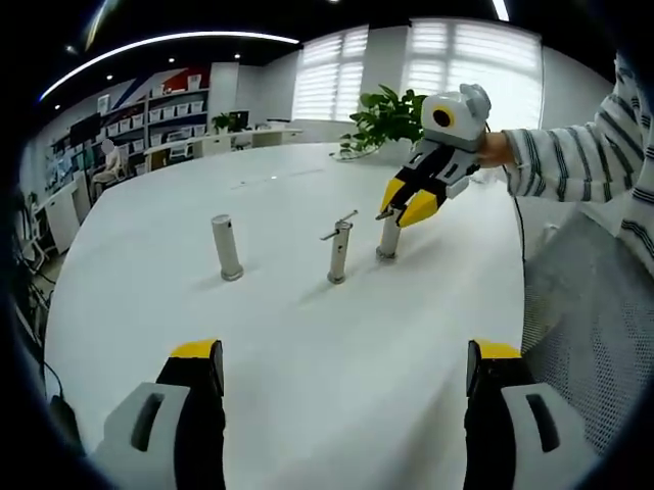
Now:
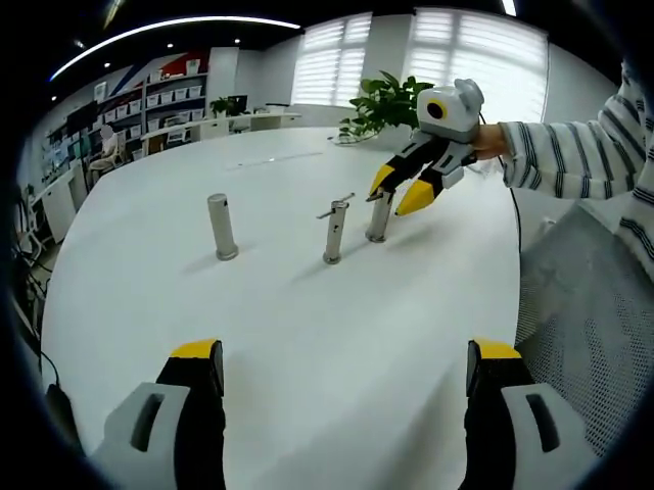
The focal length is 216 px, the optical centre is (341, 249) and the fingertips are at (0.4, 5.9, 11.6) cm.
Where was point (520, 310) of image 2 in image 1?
[525, 318]
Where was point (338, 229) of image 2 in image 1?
[342, 249]
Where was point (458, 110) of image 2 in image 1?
[465, 117]
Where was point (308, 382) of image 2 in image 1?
[313, 396]
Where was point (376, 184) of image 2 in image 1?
[387, 200]
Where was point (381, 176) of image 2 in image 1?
[391, 191]
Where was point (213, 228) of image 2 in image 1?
[218, 249]
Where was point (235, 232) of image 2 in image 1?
[240, 252]
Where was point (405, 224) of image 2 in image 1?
[410, 239]
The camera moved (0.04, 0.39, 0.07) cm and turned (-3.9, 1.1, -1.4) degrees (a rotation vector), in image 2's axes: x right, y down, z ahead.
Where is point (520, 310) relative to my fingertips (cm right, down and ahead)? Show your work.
In image 1: (525, 318)
Lens distortion: too large to triangulate
Depth ≈ 19.4 cm
Right of the camera ≈ 22.5 cm
Down from the camera ≈ 7.7 cm
Offset = (right, down, depth) - fingertips = (22.5, 7.7, 19.4) - (0.4, 5.9, 11.6) = (22.1, 1.8, 7.8) cm
Between the fingers? no
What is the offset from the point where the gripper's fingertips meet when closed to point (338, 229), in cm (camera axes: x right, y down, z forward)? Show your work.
In image 1: (342, 249)
Lens distortion: small
Without the rotation = (342, 249) rotated by (3.9, -1.1, 1.4) degrees = (338, 234)
Shift in y = 234 - 229 = 5 px, too small to triangulate
Depth ≈ 19.7 cm
Right of the camera = (x - centre x) × depth / focal length = (338 - 341) × 19.7 / 216 = -0.3 cm
Down from the camera = (y - centre y) × depth / focal length = (229 - 249) × 19.7 / 216 = -1.8 cm
Offset = (right, down, depth) - fingertips = (-0.3, -1.8, 19.7) - (0.4, 5.9, 11.6) = (-0.7, -7.7, 8.1) cm
Between the fingers? no
